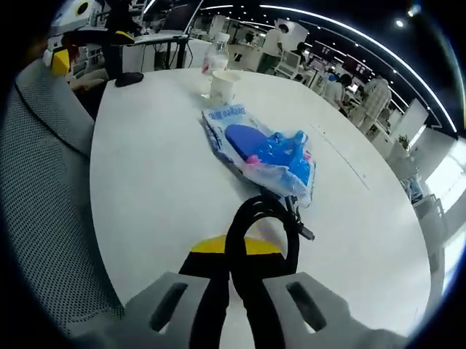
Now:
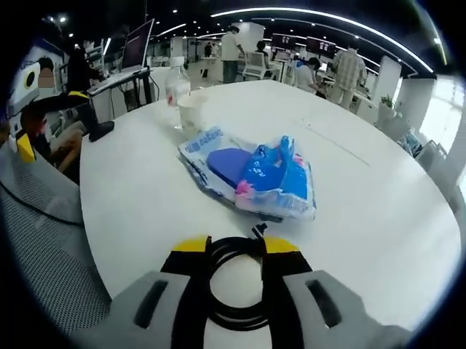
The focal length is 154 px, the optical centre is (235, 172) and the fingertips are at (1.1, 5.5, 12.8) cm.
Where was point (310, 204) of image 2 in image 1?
[308, 194]
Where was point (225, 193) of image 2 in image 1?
[235, 161]
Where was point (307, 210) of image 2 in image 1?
[304, 197]
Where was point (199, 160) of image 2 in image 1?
[219, 127]
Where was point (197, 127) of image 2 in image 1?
[224, 100]
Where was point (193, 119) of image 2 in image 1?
[223, 91]
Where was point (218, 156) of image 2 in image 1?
[236, 130]
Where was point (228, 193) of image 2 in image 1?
[238, 162]
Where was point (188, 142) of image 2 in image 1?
[213, 110]
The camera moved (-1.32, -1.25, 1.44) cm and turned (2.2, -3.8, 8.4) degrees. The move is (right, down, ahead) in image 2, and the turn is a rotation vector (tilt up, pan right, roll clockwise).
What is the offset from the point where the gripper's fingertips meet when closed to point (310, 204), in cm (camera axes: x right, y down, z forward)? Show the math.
Same point in image 1: (308, 194)
Lens distortion: too large to triangulate
Depth by eye ≈ 14.8 cm
Right of the camera ≈ 8.0 cm
Down from the camera ≈ 3.4 cm
From the fingertips = (right, down, depth) - fingertips = (8.0, 3.4, 14.8) - (1.1, 5.5, 12.8) = (6.9, -2.1, 2.0) cm
Between the fingers? no
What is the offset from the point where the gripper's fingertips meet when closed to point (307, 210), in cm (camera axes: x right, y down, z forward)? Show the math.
Same point in image 1: (304, 197)
Lens distortion: too large to triangulate
Depth by eye ≈ 14.4 cm
Right of the camera ≈ 7.5 cm
Down from the camera ≈ 4.0 cm
From the fingertips = (right, down, depth) - fingertips = (7.5, 4.0, 14.4) - (1.1, 5.5, 12.8) = (6.4, -1.5, 1.6) cm
Between the fingers? no
